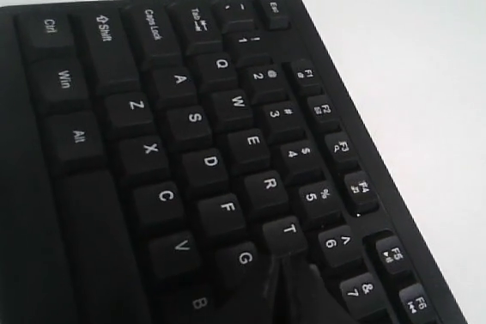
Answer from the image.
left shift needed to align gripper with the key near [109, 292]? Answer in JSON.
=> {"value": true}
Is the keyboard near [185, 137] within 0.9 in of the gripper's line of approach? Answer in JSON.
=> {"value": false}
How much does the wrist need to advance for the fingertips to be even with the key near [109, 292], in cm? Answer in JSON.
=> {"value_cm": 0.8}
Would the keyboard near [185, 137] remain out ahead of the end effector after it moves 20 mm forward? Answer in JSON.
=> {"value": true}
